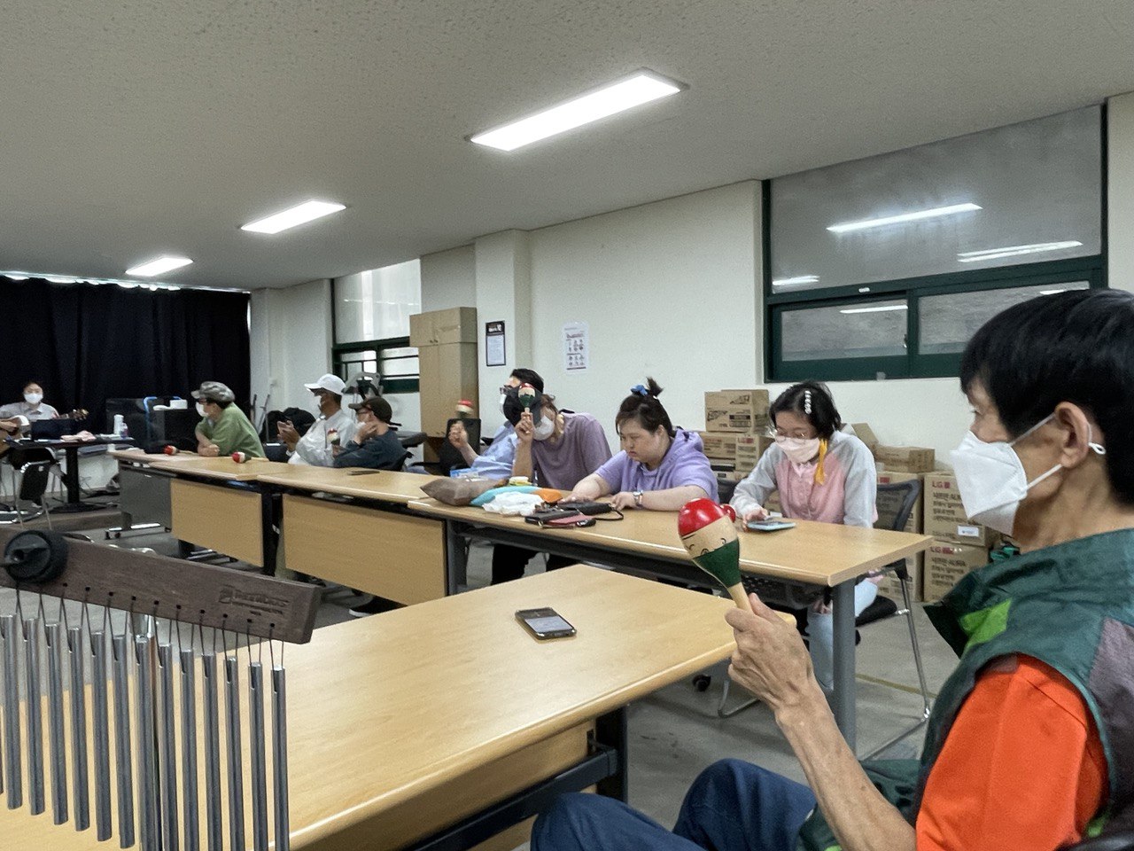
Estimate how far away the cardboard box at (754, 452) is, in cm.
474.2
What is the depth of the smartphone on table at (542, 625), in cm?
147.2
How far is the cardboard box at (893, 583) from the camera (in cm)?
412.9
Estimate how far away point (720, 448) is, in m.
4.926
